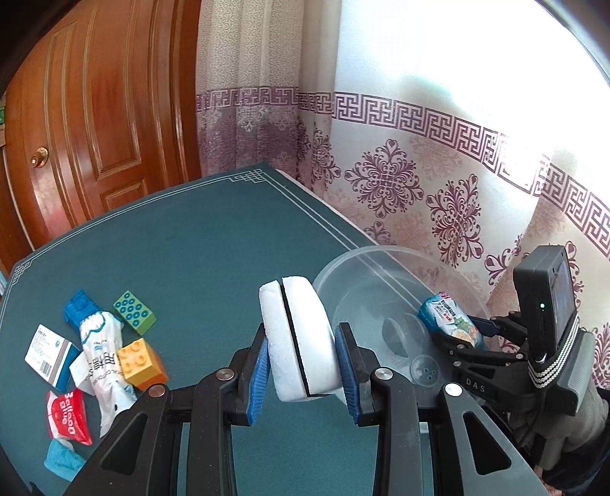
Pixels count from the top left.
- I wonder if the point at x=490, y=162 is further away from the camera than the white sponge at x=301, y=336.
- Yes
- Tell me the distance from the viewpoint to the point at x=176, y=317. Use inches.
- Somewhere near 9.2in.
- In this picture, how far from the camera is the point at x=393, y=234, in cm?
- Maybe 42.9cm.
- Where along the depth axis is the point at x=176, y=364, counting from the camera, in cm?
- Approximately 19.3cm.
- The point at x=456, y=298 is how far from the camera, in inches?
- About 10.4in.
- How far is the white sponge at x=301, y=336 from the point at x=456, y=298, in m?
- Close to 0.258m.
